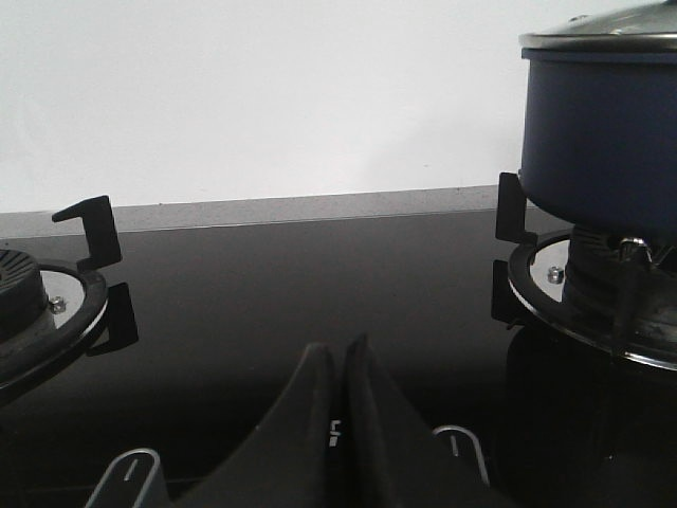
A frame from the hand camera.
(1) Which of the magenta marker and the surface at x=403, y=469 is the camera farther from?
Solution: No magenta marker in view
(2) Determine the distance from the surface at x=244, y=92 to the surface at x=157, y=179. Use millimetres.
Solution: 132 millimetres
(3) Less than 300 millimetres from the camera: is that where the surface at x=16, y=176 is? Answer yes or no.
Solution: No
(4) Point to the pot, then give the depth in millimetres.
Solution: x=604, y=126, 242 millimetres
